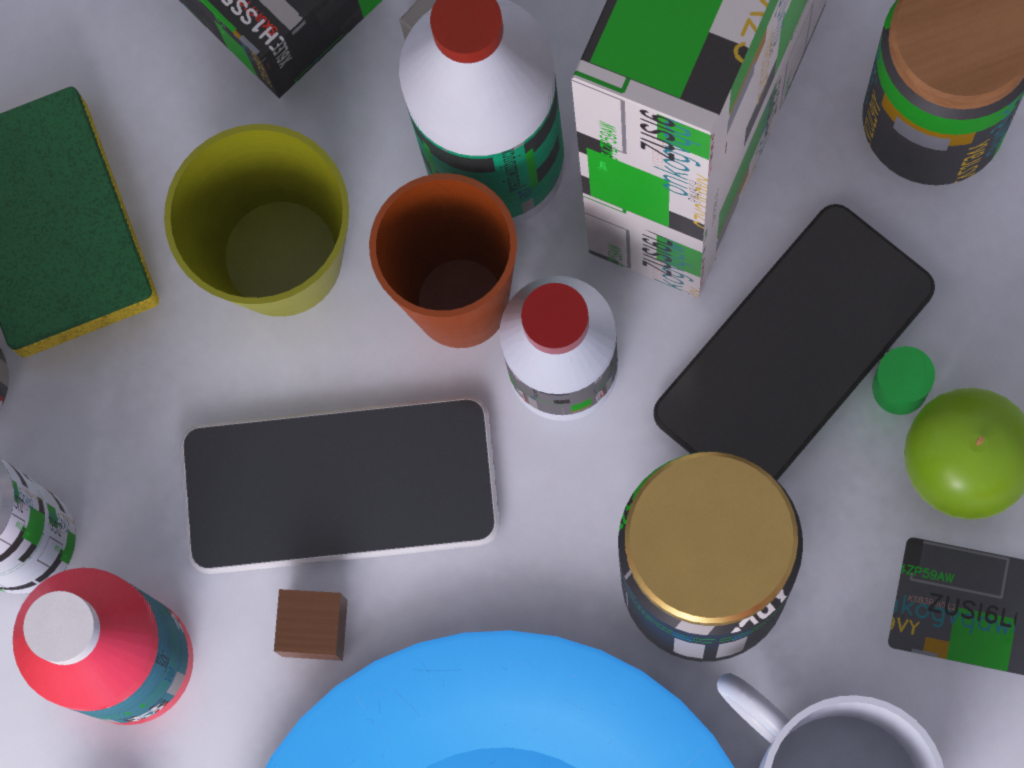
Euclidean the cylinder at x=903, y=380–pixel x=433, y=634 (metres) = 0.25
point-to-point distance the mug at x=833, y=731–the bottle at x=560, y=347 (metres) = 0.23
